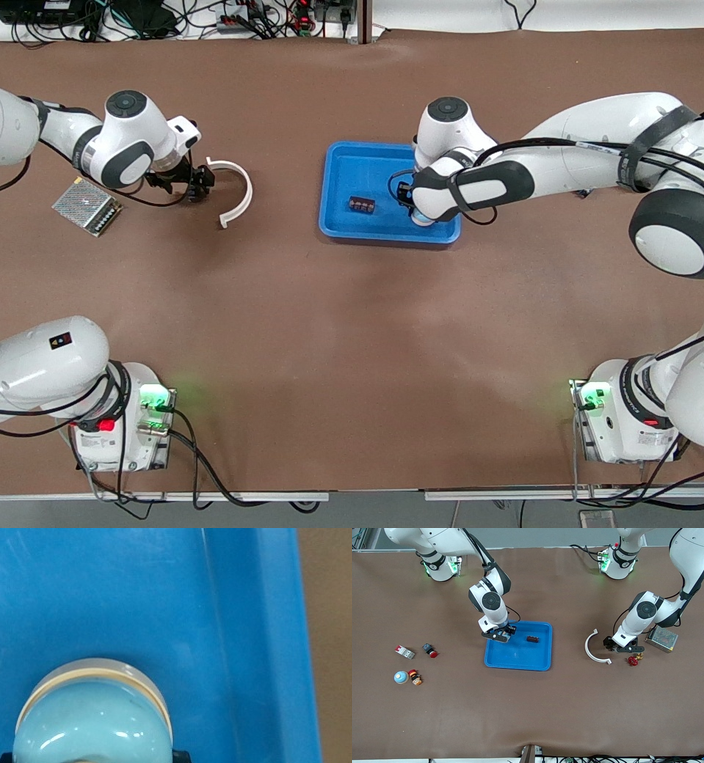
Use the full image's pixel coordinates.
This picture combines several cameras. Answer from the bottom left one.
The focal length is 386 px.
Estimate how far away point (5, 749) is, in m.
0.172
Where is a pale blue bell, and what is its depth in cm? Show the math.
Pixel: (93, 757)
Opposite edges: (13, 749), (172, 749)
Size in pixels = 172 - 13 = 159 px
Actual size: about 5.5 cm
Depth = focal length * actual size / size in pixels = 386 * 5.5 / 159 = 13.4 cm
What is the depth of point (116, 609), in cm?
16.0
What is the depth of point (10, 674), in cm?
16.5
